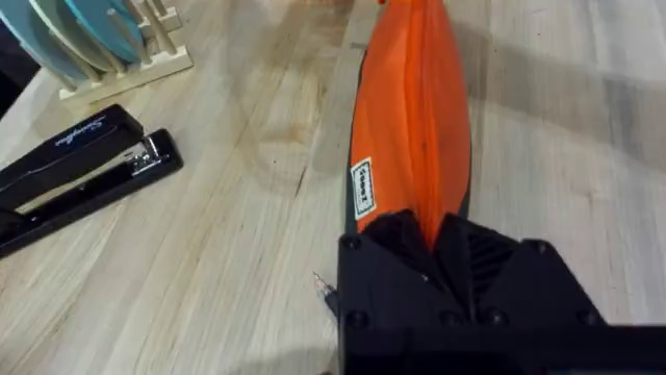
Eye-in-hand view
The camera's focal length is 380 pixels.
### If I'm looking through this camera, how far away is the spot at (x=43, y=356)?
about 25.8 centimetres

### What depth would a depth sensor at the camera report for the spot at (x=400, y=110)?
about 20.7 centimetres

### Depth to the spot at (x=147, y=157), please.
about 31.1 centimetres

